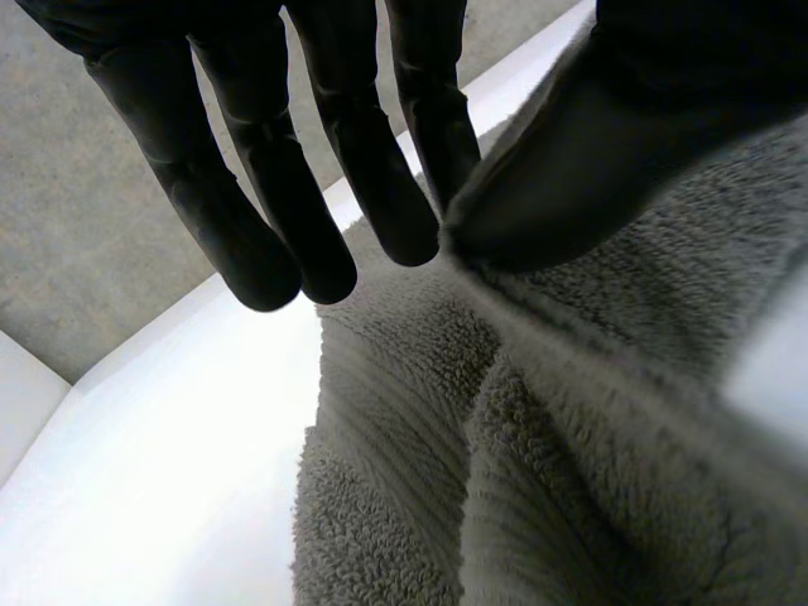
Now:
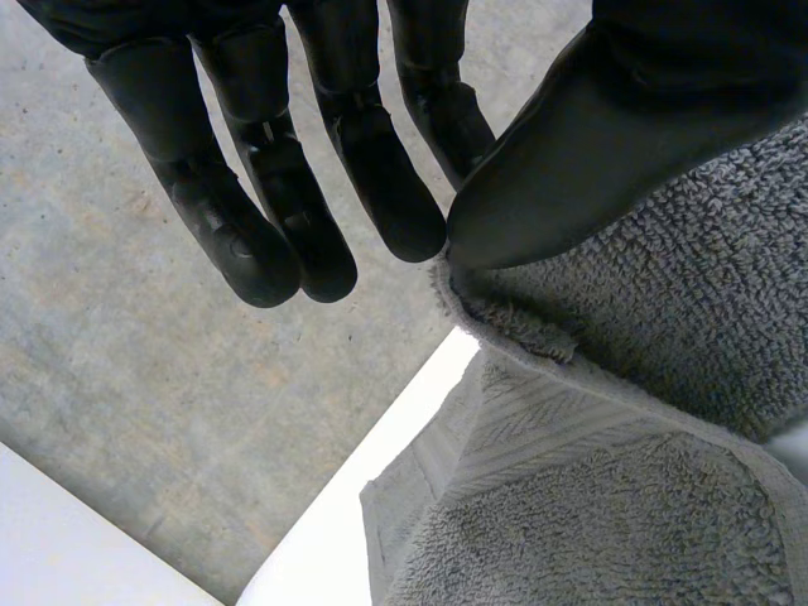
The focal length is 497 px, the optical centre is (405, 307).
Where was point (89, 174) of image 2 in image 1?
out of view
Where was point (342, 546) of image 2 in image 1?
[162, 357]
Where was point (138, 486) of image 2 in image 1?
out of view
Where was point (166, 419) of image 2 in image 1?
[18, 212]
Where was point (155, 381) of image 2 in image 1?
[9, 173]
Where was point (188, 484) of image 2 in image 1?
[39, 276]
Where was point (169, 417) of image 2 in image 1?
[23, 211]
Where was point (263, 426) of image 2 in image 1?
[119, 240]
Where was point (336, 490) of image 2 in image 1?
[178, 311]
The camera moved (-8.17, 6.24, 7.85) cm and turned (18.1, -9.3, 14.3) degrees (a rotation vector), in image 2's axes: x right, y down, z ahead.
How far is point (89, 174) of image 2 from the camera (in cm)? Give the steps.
Same point in image 1: out of view, so can't triangulate
Depth ≈ 60.9 cm
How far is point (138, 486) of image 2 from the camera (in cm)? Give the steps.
Same point in image 1: out of view, so can't triangulate
Depth ≈ 61.4 cm
